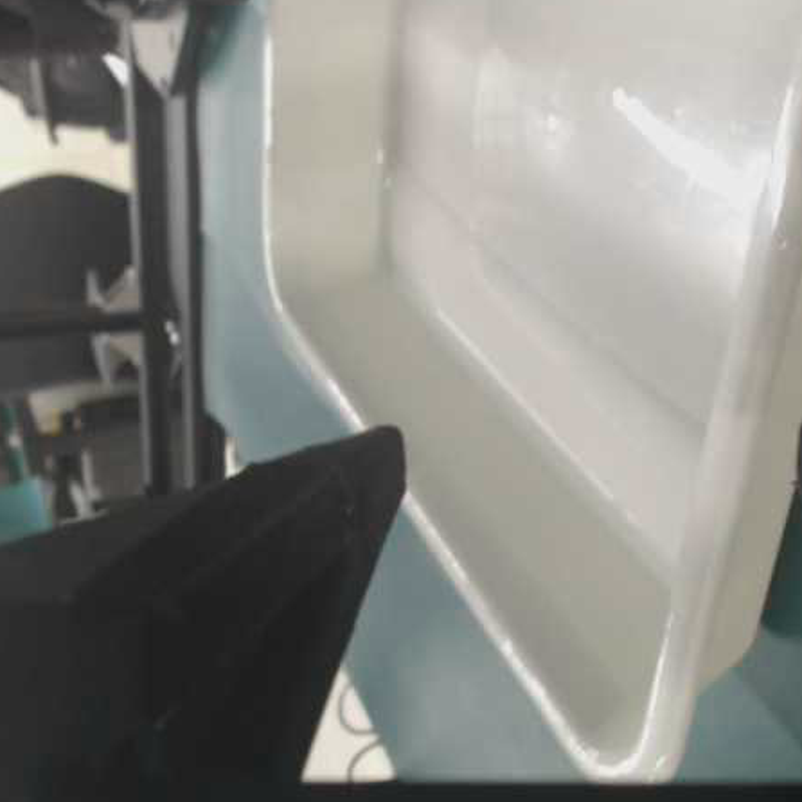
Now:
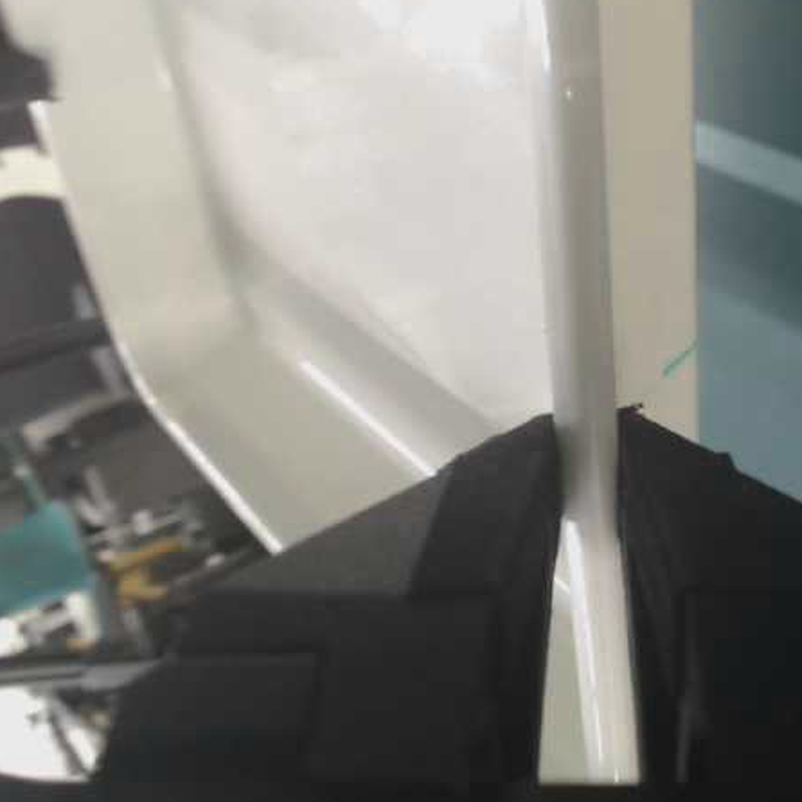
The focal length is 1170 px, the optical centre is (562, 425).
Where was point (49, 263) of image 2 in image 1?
[79, 245]
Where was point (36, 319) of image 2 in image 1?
[52, 296]
